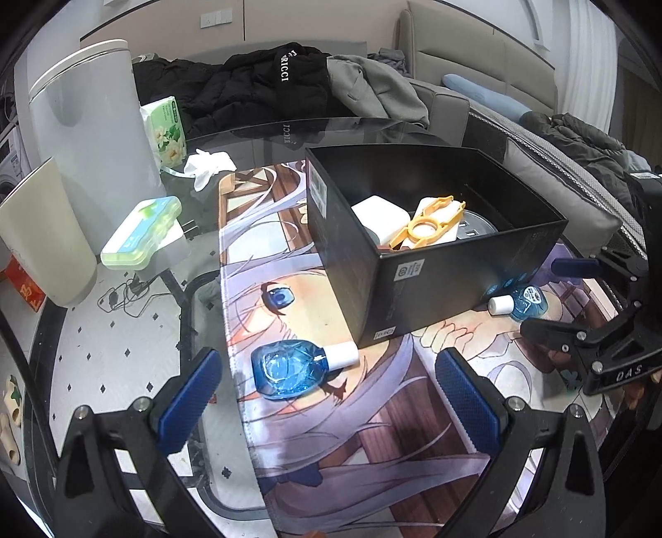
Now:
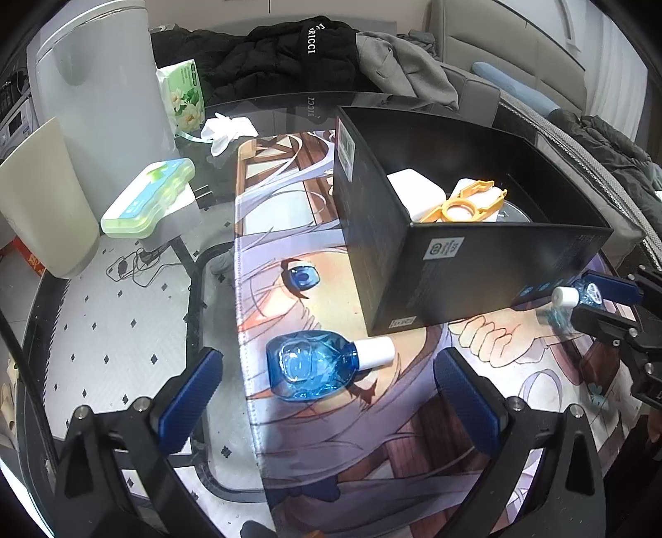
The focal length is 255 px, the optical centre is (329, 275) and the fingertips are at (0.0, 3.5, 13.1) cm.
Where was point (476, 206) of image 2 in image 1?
[438, 221]
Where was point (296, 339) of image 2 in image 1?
[275, 348]
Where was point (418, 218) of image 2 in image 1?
[387, 241]
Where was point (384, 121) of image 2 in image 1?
[349, 157]
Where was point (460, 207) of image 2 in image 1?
[424, 224]
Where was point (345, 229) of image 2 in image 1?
[321, 251]
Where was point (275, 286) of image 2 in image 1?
[256, 306]
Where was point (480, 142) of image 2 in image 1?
[437, 162]
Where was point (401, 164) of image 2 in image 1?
[366, 192]
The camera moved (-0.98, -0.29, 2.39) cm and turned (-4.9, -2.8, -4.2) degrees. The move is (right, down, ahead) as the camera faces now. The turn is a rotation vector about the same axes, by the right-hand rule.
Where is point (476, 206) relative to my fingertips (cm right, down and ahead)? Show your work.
In image 1: (438, 221)
Lens distortion: too large to triangulate
Depth ≈ 15.0 cm
Right of the camera ≈ 10.2 cm
Down from the camera ≈ -4.8 cm
From the fingertips = (right, down, depth) − fingertips = (10.2, -4.8, 15.0) − (0.0, 3.5, 13.1) = (10.2, -8.3, 1.9) cm
Between the fingers? no
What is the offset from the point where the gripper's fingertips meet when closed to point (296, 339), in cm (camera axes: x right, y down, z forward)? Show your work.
In image 1: (275, 348)
Lens distortion: too large to triangulate
Depth ≈ 10.7 cm
Right of the camera = (x − centre x) × depth ÷ focal length = (296 − 329) × 10.7 ÷ 255 = -1.4 cm
Down from the camera = (y − centre y) × depth ÷ focal length = (339 − 275) × 10.7 ÷ 255 = 2.7 cm
From the fingertips = (right, down, depth) − fingertips = (-1.4, 2.7, 10.7) − (0.0, 3.5, 13.1) = (-1.4, -0.8, -2.4) cm
Between the fingers? maybe
